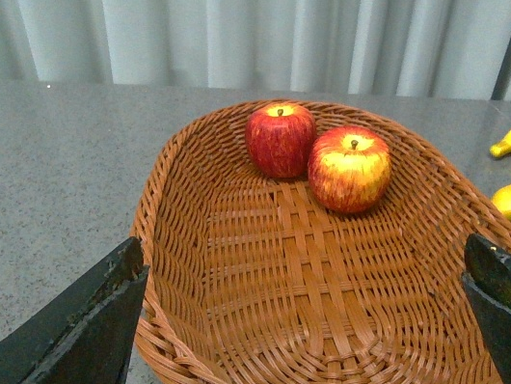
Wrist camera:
the apple basket at (161, 204) approach depth from the gripper tips (cm): 14.1
left/right shift for the apple basket at (161, 204) (cm): 7.9 to the left
